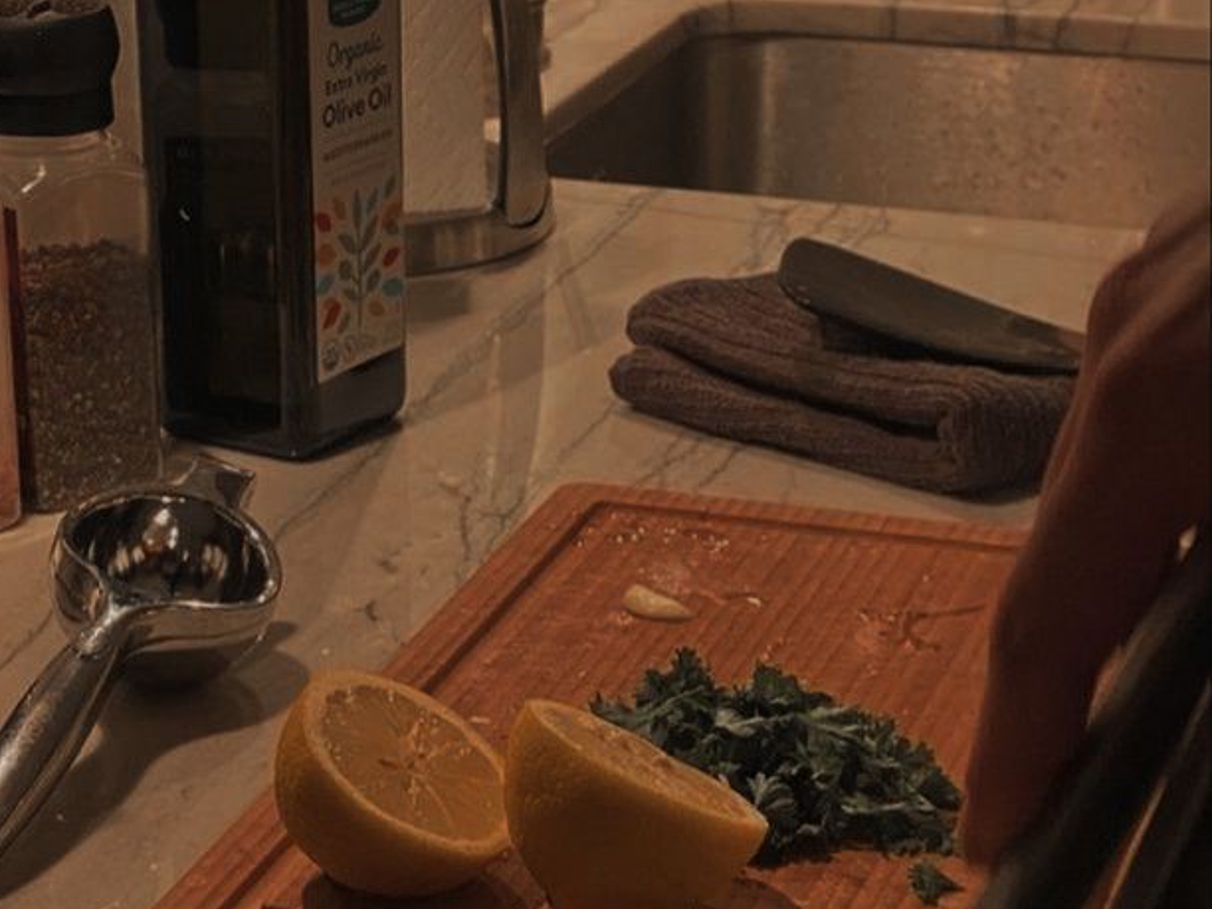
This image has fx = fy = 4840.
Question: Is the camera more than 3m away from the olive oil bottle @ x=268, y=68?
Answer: No

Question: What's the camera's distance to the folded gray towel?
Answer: 1.64m

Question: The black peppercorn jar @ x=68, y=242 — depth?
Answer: 1.52m

